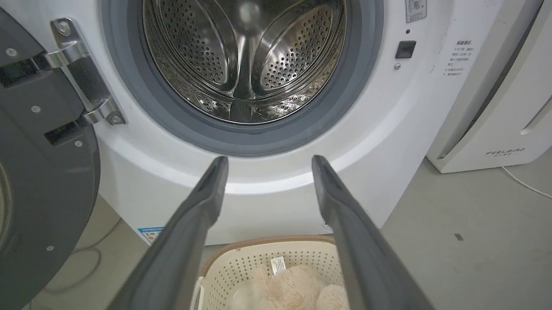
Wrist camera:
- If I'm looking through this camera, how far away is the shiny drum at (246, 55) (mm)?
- approx. 637 mm
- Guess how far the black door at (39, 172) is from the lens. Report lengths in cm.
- approx. 23.4 cm
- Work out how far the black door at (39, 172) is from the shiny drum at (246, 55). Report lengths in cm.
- approx. 54.4 cm
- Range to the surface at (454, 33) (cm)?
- approx. 24.5 cm
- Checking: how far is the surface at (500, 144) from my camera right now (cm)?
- approx. 61.6 cm
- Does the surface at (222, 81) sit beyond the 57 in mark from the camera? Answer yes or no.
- no
